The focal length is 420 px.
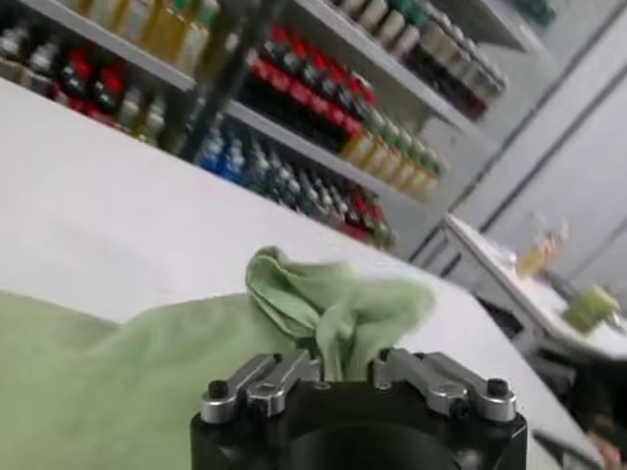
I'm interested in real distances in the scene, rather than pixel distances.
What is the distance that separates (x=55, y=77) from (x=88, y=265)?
1.005 metres

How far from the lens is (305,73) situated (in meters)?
1.272

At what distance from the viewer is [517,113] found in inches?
58.56

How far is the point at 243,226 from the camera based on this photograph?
0.509 m

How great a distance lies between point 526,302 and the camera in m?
1.174

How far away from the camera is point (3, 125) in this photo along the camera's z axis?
380 millimetres

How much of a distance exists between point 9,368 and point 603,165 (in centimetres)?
343.8

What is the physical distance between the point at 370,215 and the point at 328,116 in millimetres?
446

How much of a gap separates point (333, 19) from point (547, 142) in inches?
78.50

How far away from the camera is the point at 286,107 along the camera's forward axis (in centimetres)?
130.9

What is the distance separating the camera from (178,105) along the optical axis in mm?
1205

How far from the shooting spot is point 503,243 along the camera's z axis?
3.013m

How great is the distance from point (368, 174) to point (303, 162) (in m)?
0.280

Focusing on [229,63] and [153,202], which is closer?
[153,202]

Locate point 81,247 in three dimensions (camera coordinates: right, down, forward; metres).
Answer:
(-0.179, 0.009, 0.325)

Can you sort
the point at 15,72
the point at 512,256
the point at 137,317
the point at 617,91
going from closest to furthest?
1. the point at 137,317
2. the point at 15,72
3. the point at 512,256
4. the point at 617,91

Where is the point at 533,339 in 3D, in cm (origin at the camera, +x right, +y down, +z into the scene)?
(59.5, 28.1, 112.3)

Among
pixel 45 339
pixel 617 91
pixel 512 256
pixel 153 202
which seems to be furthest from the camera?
pixel 617 91

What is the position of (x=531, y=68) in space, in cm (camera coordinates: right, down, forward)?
(77.9, -59.3, 149.1)

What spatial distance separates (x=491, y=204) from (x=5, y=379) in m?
2.887

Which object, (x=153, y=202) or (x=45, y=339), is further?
(x=153, y=202)

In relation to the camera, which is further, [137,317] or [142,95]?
[142,95]

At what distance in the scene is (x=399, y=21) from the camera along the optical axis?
1276mm
